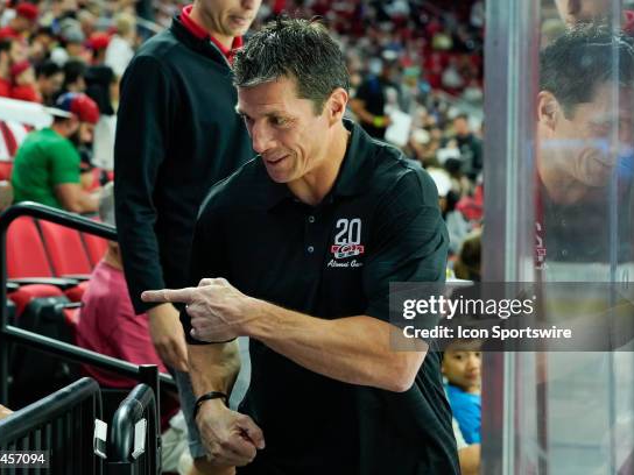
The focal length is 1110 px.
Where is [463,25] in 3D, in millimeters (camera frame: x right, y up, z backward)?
(3217, 4679, -24305)

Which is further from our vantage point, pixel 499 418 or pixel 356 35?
pixel 356 35

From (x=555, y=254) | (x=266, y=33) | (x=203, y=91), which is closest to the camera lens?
(x=555, y=254)

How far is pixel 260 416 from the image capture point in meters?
2.16

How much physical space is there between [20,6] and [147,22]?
200 cm

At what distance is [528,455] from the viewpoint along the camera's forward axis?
1731 millimetres

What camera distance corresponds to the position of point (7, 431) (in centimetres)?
171

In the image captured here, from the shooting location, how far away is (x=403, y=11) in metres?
23.0

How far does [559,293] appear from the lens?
1665mm

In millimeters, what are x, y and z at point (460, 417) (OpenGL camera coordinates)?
(458, -573, -3514)

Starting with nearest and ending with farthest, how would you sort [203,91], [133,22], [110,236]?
[203,91], [110,236], [133,22]

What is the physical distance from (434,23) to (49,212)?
20545 millimetres

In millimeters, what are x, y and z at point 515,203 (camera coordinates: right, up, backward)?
(314, 54, -1744)

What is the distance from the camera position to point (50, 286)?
5013 millimetres

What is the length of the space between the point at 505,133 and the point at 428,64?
2091 cm

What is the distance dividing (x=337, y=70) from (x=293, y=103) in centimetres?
11

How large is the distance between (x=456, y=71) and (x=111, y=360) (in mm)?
19649

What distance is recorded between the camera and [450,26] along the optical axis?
78.2 ft

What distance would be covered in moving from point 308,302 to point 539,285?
0.50m

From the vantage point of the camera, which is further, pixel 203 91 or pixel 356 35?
pixel 356 35

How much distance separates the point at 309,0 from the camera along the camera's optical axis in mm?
21033

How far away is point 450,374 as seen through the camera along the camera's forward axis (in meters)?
3.58

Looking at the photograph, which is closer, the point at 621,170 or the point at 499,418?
the point at 621,170
